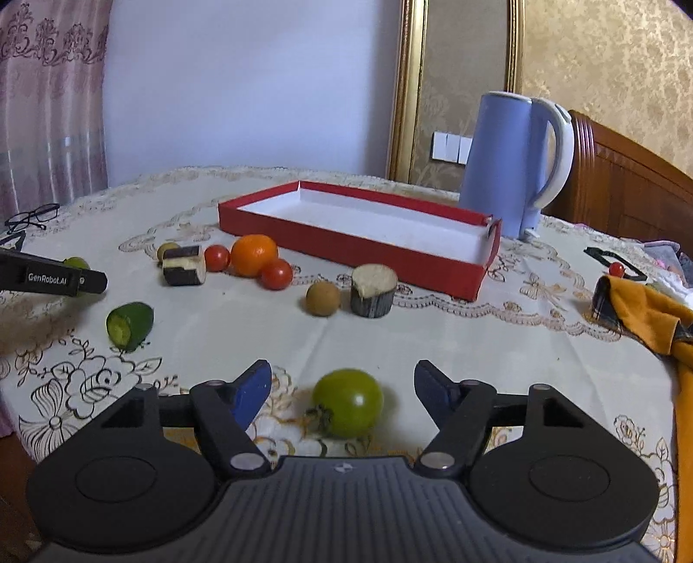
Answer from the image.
> Does a tool sliding straight from the brown fruit at 323,298 to the blue kettle move toward the image's right edge?
yes
> Sorting objects by depth in ascending order, with depth measured from the camera, which comes first, the brown fruit at 323,298 or the blue kettle?
the brown fruit
> If the blue kettle were spun around to face directly away from the brown fruit at 323,298, which side of the picture would it be facing, right or left?
right
